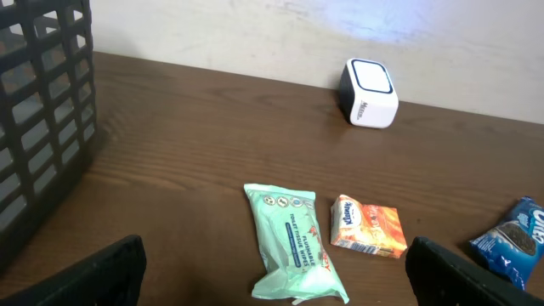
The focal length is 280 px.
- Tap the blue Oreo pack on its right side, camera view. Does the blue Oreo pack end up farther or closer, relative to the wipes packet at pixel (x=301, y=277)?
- closer
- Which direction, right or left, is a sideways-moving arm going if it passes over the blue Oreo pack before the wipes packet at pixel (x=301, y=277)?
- left
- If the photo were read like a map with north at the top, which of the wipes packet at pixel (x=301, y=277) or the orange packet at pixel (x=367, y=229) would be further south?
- the wipes packet
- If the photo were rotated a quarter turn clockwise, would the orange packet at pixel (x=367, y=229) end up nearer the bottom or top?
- bottom
